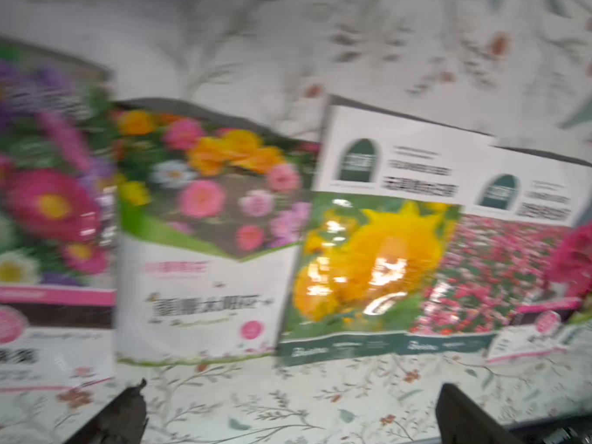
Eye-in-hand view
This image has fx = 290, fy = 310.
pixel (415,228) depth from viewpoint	8 inches.
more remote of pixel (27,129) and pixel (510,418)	Pixel (510,418).
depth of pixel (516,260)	10 inches.
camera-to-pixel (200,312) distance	7 inches.
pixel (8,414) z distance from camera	7 inches.
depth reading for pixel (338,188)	7 inches.
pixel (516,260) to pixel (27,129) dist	13 inches.
